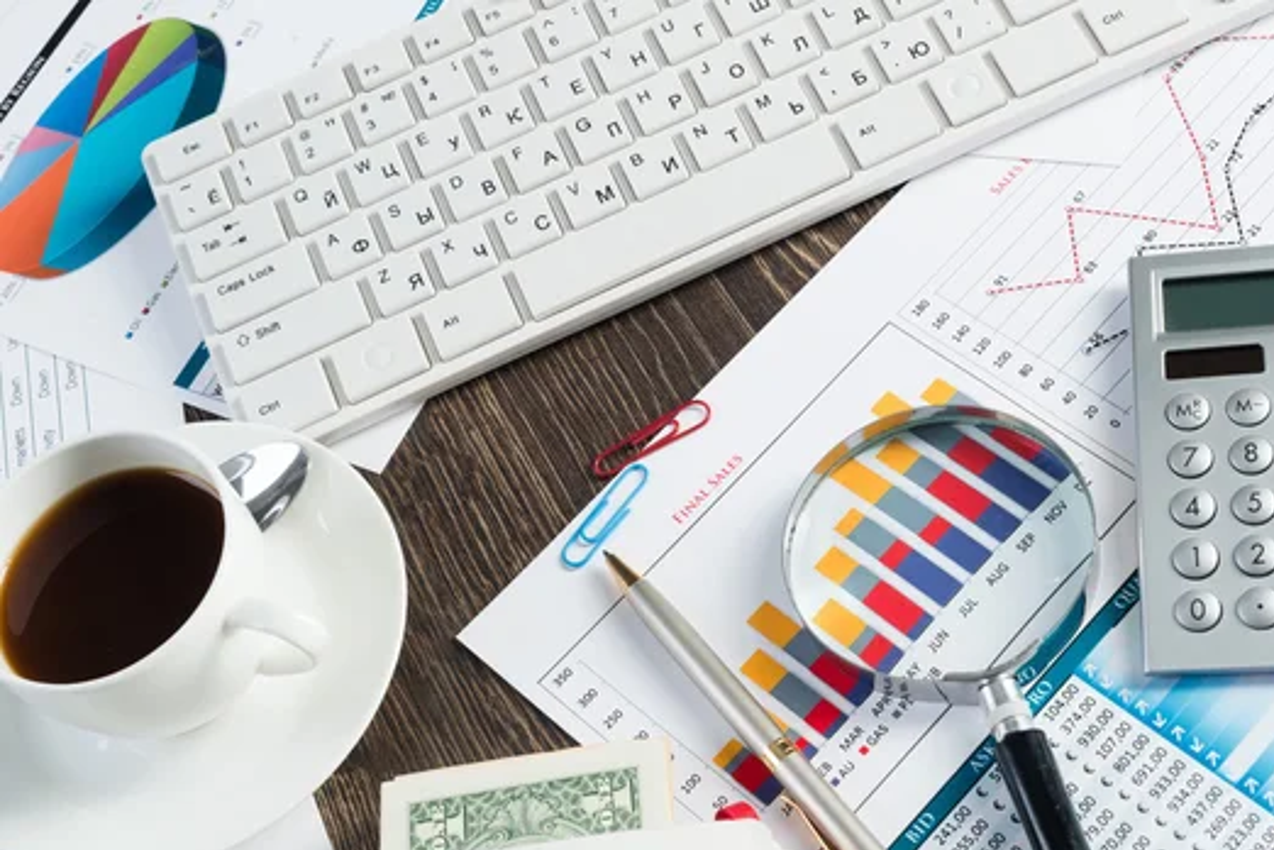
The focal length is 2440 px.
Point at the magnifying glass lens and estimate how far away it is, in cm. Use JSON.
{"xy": [943, 545], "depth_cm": 65.9}
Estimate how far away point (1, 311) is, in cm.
75.7
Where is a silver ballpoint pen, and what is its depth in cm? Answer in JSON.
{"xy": [782, 763], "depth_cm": 63.7}
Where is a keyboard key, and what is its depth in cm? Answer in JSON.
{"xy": [672, 225], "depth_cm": 70.7}
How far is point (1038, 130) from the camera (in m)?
0.718
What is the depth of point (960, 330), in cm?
69.4
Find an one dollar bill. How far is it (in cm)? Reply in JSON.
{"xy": [523, 802], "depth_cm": 63.5}
